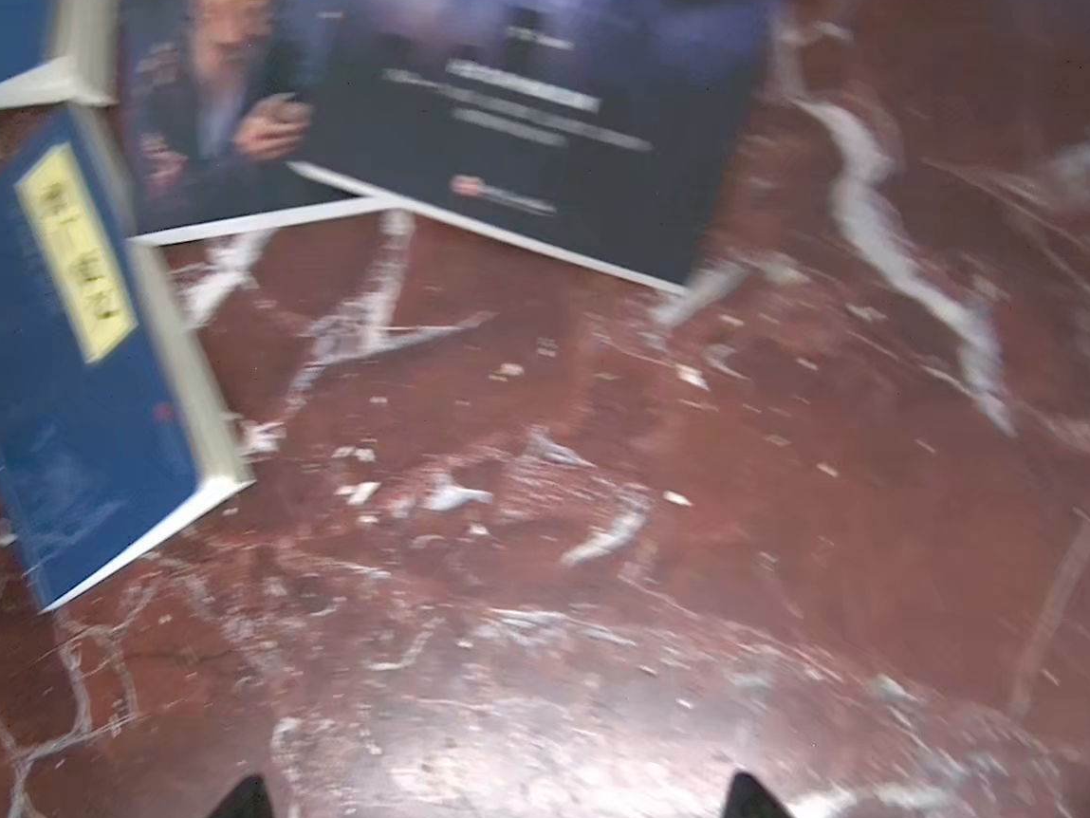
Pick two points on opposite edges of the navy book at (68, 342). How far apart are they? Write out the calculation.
True span ≈ 18.7 cm
Edge pixels: (2, 168), (147, 548)
Apparent span = √((147 − 2)² + (548 − 168)²) = 407 px
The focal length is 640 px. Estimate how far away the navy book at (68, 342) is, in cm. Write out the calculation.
Distance from the camera = focal length × true span / apparent span = 640 × 18.7 / 407 = 29.4 cm
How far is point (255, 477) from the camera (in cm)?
27.9
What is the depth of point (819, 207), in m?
0.212
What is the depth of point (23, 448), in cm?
30.8
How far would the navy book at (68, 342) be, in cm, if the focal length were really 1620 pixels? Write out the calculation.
Distance from the camera = focal length × true span / apparent span = 1620 × 18.7 / 407 = 74.4 cm
